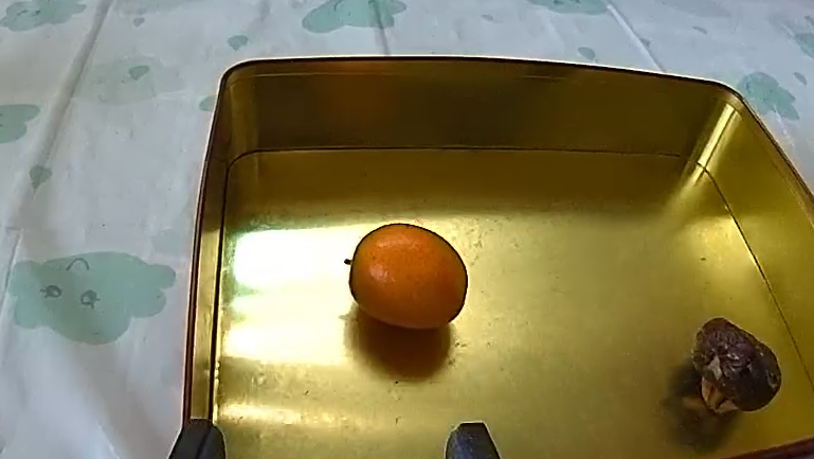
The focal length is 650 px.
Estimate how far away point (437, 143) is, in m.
0.287
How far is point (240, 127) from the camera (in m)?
0.267
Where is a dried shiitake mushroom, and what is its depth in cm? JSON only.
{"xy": [735, 364], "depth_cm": 19.1}
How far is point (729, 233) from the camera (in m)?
0.266
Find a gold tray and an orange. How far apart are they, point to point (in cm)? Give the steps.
Gold tray: pixel (803, 209), depth ≈ 21.4 cm
Orange: pixel (408, 275), depth ≈ 20.6 cm
Offset across the image ≈ 17.0 cm
Depth offset = 21.4 − 20.6 = 0.8 cm
Straight-line distance = √(offset across the image² + depth offset²) = √(17.0² + 0.8²) = 17.0 cm
